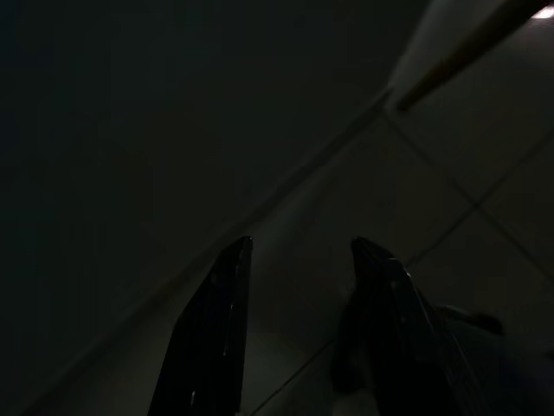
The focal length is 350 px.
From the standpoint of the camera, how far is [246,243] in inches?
4.10

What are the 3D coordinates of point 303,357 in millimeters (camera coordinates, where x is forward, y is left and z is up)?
(636, -48, -276)

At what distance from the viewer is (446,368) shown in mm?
64

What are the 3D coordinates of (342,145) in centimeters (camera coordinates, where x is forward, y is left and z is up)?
(70.2, -13.2, 12.9)

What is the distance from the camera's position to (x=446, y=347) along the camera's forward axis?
6.9 centimetres

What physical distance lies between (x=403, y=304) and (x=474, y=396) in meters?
0.021

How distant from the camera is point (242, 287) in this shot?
0.090 metres

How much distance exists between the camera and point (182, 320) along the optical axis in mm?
80

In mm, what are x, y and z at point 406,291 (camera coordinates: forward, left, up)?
(80, -30, -19)

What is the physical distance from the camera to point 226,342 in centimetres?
7.1

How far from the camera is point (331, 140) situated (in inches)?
24.47

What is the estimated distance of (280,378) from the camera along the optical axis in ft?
2.053

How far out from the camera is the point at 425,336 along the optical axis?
0.070 meters

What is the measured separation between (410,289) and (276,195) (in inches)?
22.20
